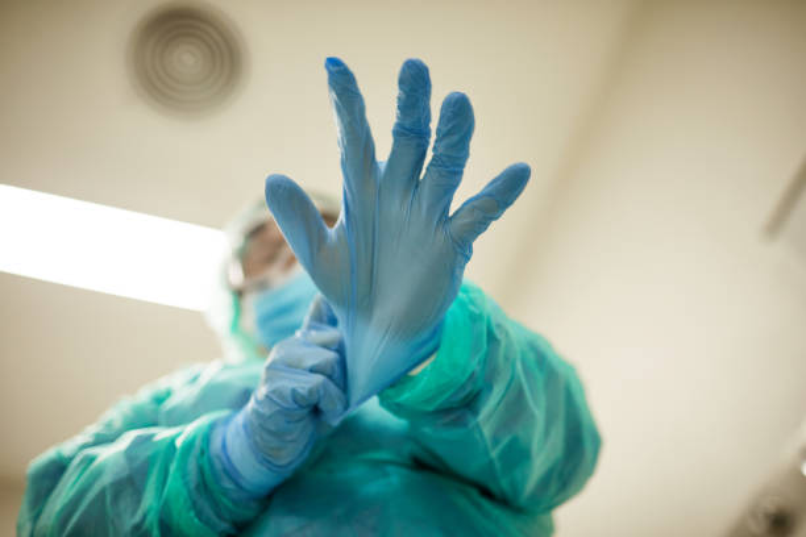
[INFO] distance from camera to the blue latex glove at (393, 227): 468 mm.
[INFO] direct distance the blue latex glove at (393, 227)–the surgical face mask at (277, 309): 300 mm.
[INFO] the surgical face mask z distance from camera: 725 mm.
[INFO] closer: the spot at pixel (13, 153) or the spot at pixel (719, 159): The spot at pixel (719, 159).
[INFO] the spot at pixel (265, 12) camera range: 811 mm.
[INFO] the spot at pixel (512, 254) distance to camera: 1055 mm.
